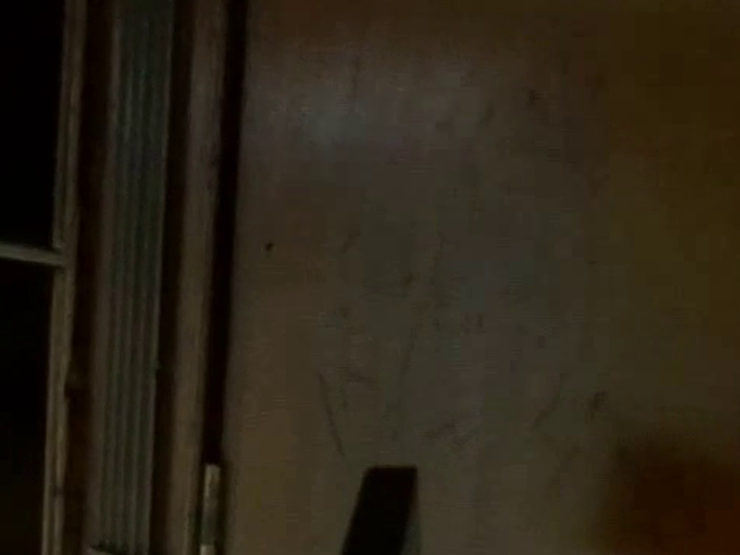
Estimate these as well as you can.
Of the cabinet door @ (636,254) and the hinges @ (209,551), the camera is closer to the cabinet door.
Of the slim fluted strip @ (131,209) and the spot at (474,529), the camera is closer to the spot at (474,529).
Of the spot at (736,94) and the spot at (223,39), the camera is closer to the spot at (736,94).
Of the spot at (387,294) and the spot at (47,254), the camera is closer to the spot at (387,294).
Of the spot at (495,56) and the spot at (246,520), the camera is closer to the spot at (495,56).
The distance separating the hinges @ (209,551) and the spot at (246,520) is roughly 12mm.
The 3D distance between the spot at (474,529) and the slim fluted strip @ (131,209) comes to 101mm.
